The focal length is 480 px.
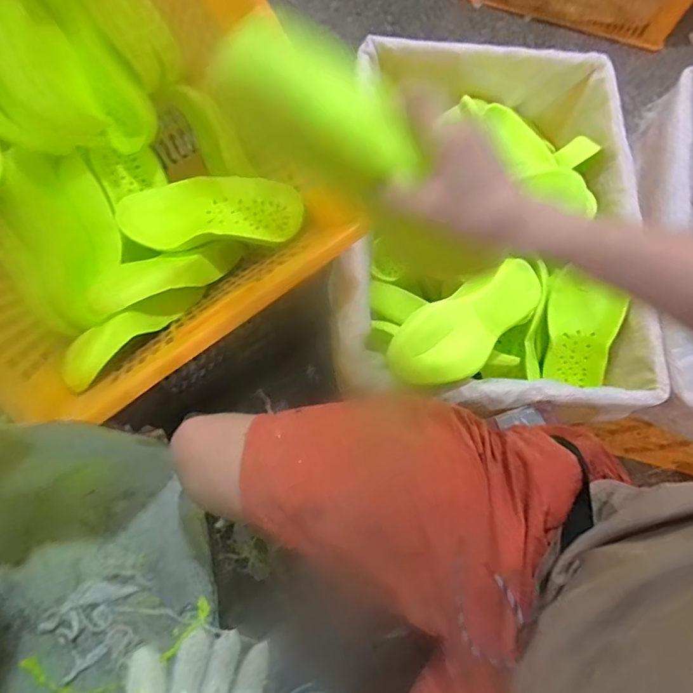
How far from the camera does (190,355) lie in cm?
58.4

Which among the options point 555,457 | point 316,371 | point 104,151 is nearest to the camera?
point 555,457

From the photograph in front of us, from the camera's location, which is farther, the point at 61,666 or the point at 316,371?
the point at 316,371

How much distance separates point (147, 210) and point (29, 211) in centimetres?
17.5

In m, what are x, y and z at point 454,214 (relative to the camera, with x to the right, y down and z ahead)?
(0.084, -0.102, 0.369)

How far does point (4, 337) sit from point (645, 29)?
1.853m

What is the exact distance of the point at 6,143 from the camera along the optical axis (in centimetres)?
69.2

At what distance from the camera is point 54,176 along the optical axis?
2.438 feet

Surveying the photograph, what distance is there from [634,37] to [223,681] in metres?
1.919

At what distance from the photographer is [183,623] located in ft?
1.959

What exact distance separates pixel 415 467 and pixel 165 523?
1.179ft

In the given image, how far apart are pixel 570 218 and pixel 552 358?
1.758ft

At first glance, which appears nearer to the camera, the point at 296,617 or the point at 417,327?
the point at 417,327

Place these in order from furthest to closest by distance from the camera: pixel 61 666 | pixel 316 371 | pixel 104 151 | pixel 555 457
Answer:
1. pixel 316 371
2. pixel 104 151
3. pixel 61 666
4. pixel 555 457

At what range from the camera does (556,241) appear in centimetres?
35.2

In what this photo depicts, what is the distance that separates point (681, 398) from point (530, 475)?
395 mm

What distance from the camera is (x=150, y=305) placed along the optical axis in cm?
72.7

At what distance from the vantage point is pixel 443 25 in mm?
1555

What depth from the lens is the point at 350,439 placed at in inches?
18.41

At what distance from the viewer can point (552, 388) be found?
2.199 ft

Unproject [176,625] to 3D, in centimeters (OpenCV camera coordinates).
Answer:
(-21.1, 34.7, 59.4)

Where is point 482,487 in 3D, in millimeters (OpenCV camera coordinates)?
(125, 129, 437)

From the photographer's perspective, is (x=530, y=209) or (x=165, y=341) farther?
(x=165, y=341)
